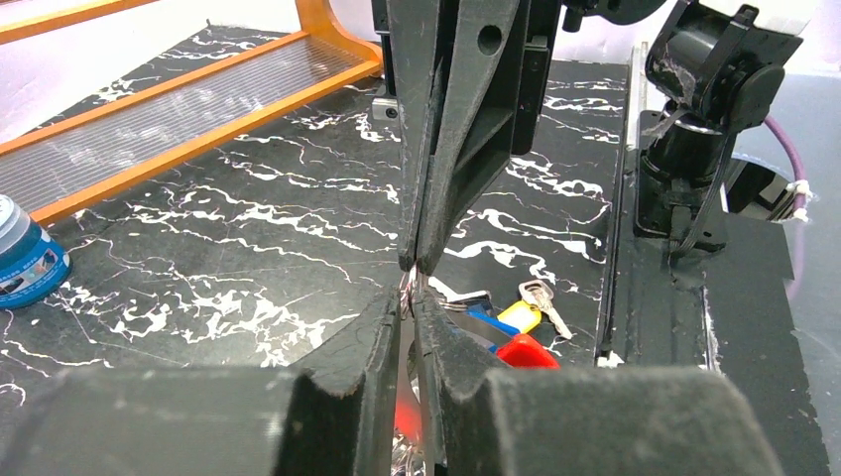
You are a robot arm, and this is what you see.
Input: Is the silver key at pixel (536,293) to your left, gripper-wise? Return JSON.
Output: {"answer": false}
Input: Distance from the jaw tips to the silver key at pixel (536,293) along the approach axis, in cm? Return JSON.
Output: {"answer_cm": 9.7}
